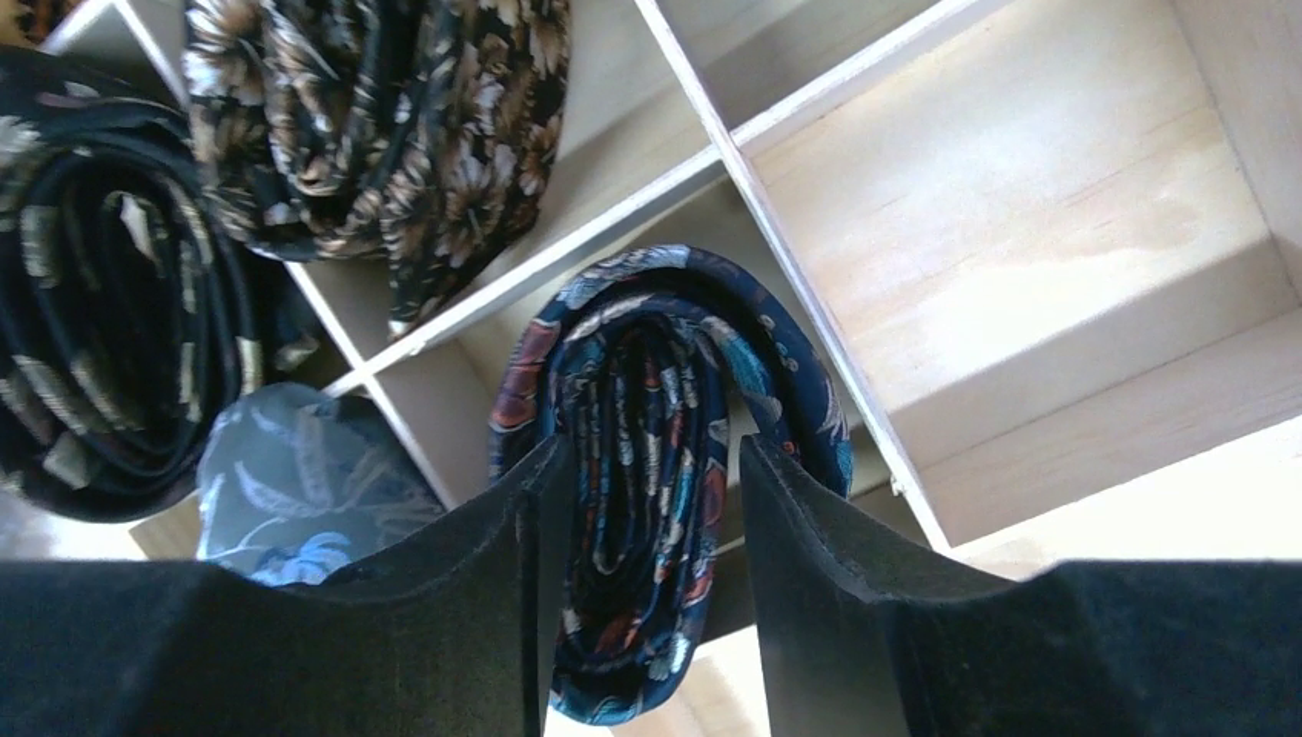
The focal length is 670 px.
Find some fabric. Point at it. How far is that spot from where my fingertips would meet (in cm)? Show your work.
Where the fingertips would meet: at (656, 447), depth ~ 15.0 cm
Fabric: at (376, 108), depth ~ 13.4 cm
Ahead = object depth - fingertip depth = 13.4 - 15.0 = -1.6 cm
Right of the fingertips ~ -5.7 cm
Down from the fingertips ~ -7.0 cm
Straight-line distance = sqrt(ahead**2 + right**2 + down**2) = sqrt((-1.6)**2 + (-5.7)**2 + (-7.0)**2) = 9.2 cm
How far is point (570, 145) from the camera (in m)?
0.193
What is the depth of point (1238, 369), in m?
0.162
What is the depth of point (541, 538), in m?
0.101
